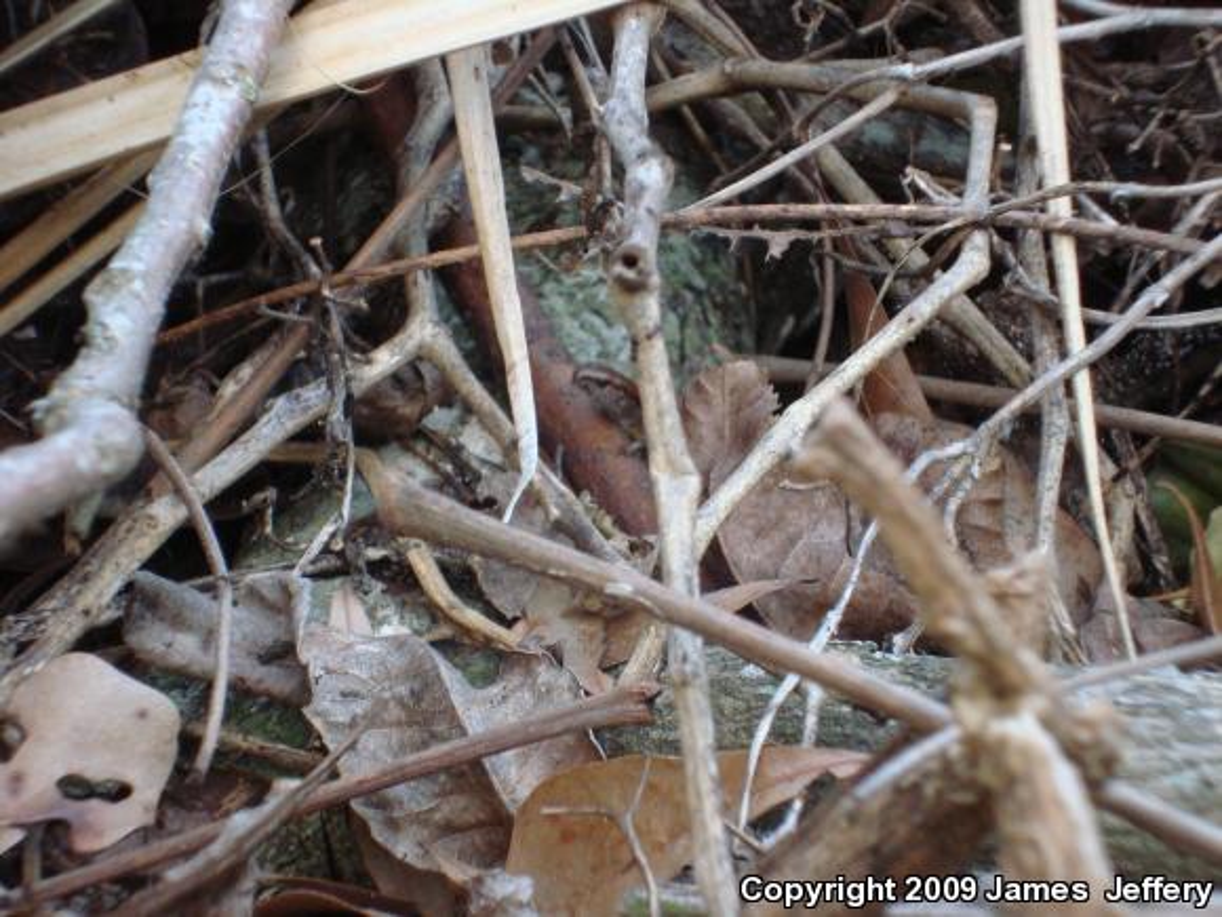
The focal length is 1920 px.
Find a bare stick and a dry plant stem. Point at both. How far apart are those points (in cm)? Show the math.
Bare stick: pixel (666, 441), depth ≈ 37.3 cm
Dry plant stem: pixel (723, 213), depth ≈ 47.3 cm
Offset in the image plane ≈ 5.9 cm
Depth offset = 47.3 - 37.3 = 10.0 cm
Distance = √(offset in the image plane² + depth offset²) = √(5.9² + 10.0²) = 11.6 cm
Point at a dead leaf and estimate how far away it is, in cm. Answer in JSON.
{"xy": [835, 525], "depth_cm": 48.3}
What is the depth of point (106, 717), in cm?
41.0
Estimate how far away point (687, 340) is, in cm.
55.4
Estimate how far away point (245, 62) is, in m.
0.416
